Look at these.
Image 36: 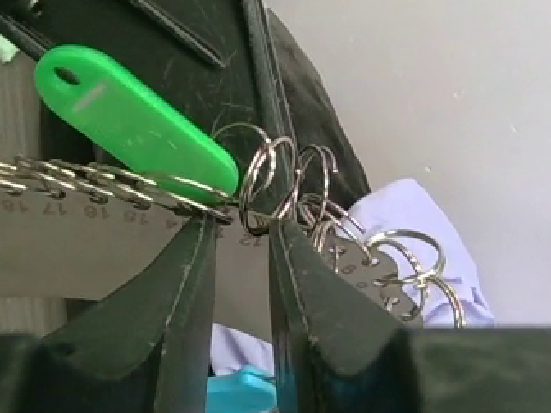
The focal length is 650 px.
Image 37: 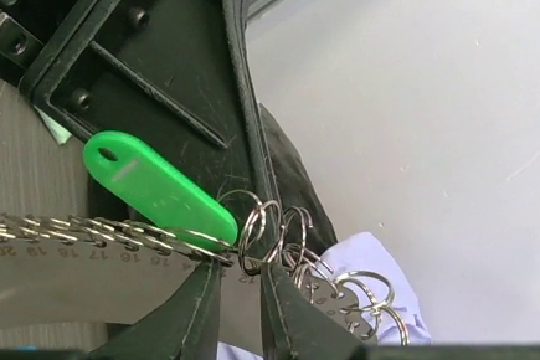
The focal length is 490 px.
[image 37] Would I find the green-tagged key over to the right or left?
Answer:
left
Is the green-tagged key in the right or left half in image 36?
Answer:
left
